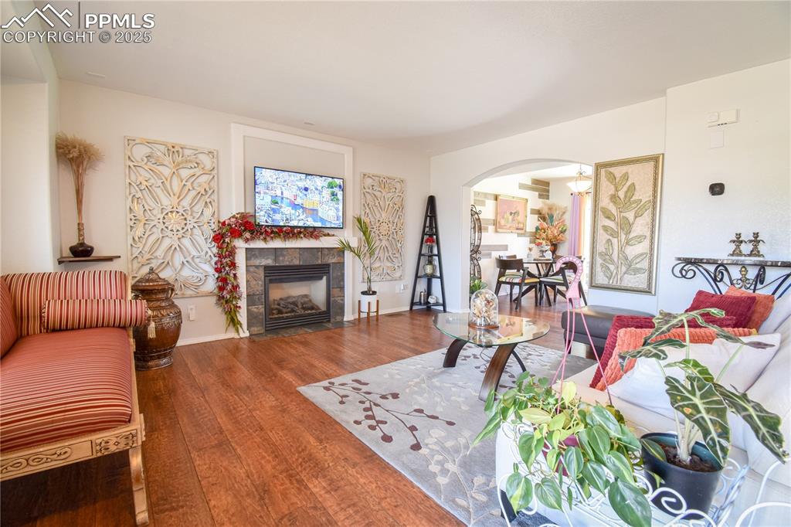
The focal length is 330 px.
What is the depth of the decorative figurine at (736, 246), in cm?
259.6
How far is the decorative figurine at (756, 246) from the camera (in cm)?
246.7
